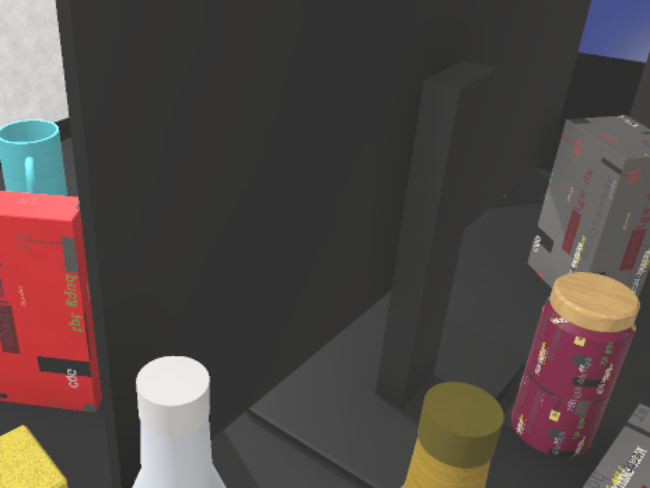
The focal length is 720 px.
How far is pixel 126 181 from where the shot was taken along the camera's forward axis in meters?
0.284

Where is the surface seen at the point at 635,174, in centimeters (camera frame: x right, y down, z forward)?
(26.9, -6.1, 68.3)

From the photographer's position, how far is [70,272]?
0.504 m

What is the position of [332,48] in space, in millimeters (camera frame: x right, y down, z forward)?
(3, -101, 377)

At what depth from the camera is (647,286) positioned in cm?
81.2

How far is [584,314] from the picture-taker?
1.709 ft

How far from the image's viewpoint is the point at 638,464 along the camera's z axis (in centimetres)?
54.4

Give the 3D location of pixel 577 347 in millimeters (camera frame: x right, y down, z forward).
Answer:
(173, 72, 531)

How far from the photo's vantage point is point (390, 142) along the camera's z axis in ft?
1.546

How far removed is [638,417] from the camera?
1.924ft

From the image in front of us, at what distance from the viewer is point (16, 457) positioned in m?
0.494

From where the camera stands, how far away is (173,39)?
0.914 feet
